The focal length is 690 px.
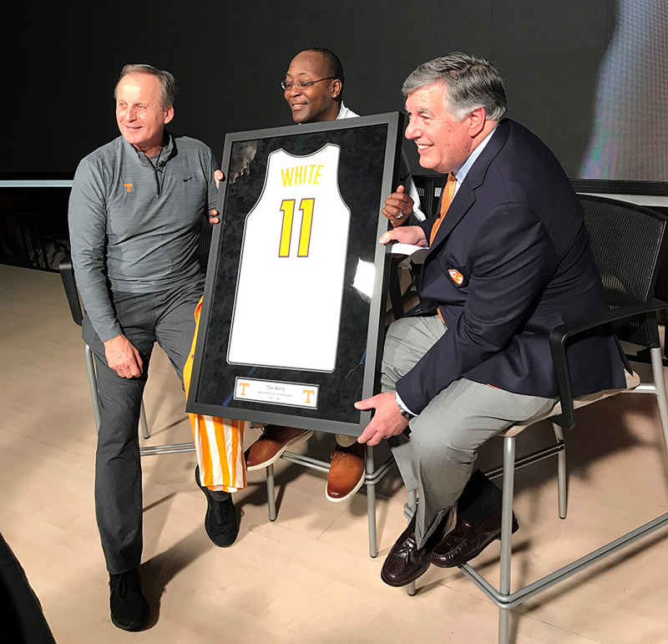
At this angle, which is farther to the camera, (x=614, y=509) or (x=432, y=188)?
(x=432, y=188)

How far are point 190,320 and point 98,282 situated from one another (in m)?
0.29

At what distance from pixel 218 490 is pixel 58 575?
0.54 metres

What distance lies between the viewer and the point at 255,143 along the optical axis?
1877mm

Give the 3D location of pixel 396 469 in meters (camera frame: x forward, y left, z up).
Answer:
(2.55, -0.23, -0.54)

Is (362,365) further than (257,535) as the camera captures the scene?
No

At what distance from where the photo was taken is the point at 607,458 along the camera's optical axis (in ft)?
8.09

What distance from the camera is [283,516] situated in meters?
2.28

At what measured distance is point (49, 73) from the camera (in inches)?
219

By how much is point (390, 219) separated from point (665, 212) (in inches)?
88.8

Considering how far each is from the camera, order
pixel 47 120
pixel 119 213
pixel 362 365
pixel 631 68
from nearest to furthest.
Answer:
pixel 362 365 < pixel 119 213 < pixel 631 68 < pixel 47 120

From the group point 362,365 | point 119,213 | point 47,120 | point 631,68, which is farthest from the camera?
point 47,120

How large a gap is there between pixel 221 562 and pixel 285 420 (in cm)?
65

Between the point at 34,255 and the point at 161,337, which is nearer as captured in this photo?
the point at 161,337

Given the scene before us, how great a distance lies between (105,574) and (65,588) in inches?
4.5

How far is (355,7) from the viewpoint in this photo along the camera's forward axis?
392cm

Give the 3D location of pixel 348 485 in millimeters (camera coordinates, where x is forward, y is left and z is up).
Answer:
(1979, -42, -466)

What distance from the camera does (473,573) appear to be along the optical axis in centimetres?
168

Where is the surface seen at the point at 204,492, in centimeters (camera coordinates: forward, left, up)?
(218, 40, -53)

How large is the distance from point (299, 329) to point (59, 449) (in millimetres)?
1549

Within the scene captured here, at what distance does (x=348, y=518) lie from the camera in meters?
2.25

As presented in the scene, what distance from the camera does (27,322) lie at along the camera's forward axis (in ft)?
14.4

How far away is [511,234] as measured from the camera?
1465mm
